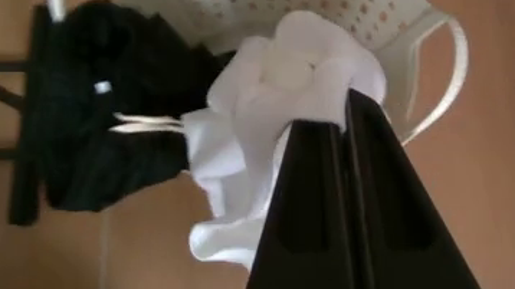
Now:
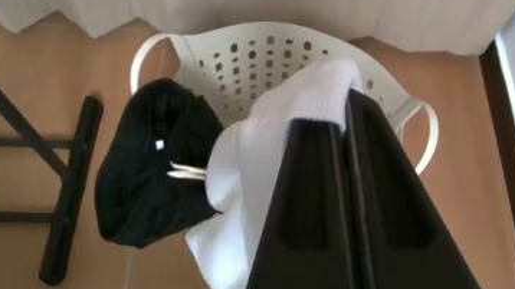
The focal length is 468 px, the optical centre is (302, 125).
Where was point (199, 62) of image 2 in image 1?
out of view
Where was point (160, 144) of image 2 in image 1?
[104, 87]
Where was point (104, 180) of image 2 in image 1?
[40, 134]
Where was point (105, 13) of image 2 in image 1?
out of view
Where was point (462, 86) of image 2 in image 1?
out of view
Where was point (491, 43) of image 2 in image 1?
out of view
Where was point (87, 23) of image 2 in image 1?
out of view
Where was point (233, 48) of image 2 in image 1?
out of view
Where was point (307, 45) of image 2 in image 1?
out of view
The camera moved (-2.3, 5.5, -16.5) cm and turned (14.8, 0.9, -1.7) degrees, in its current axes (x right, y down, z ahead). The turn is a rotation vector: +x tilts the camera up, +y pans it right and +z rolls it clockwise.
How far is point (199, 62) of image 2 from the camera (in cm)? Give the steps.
In image 1: out of view, so can't triangulate
Estimated depth: about 80.9 cm
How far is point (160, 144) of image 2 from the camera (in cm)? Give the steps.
In image 1: (104, 87)
Lens distortion: small
Corrected for the turn = (104, 87) rotated by (-14.8, -0.9, 1.7) degrees = (92, 203)
Parallax in x = 92 - 160 = -68 px
Pixels from centre = 92 - 302 = -210 px
Depth = (focal length * move right - pixels from centre * move ahead) / parallax = (468 * (-2.3) - (-210) * (-16.5)) / (-68) = (-1076.4 - 3465) / (-68) = -4541.4 / (-68) = 66.8 cm
